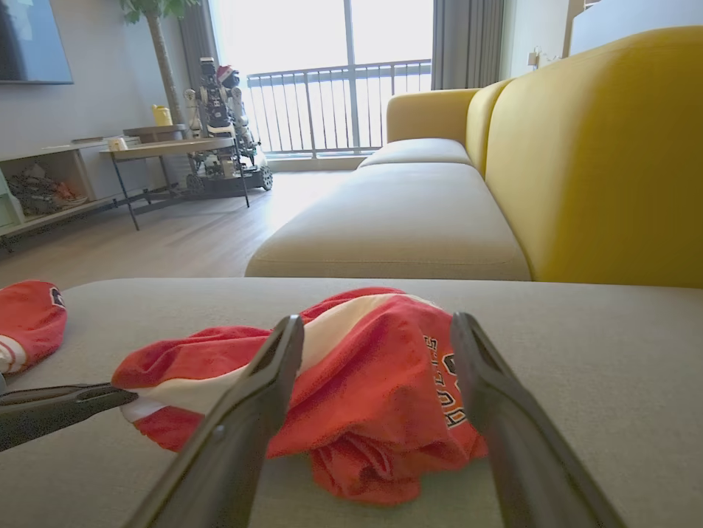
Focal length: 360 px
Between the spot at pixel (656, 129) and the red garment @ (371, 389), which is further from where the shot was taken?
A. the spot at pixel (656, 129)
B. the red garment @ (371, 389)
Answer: A
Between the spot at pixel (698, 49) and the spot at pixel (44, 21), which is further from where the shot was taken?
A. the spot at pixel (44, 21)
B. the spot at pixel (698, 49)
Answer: A
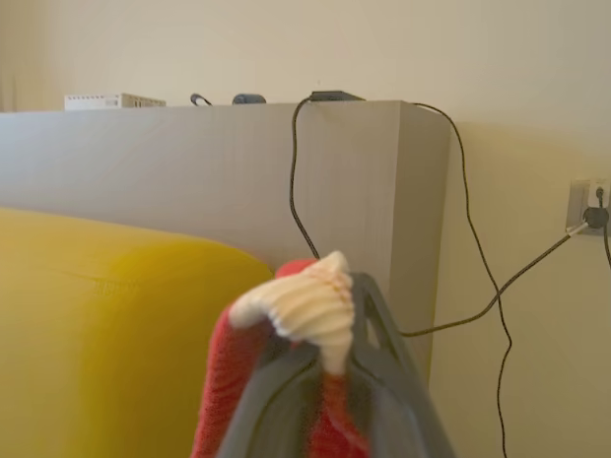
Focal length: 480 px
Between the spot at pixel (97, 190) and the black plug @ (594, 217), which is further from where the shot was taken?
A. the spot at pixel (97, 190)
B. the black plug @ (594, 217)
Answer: A
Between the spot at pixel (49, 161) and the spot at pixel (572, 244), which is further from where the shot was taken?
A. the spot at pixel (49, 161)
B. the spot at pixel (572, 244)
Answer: A
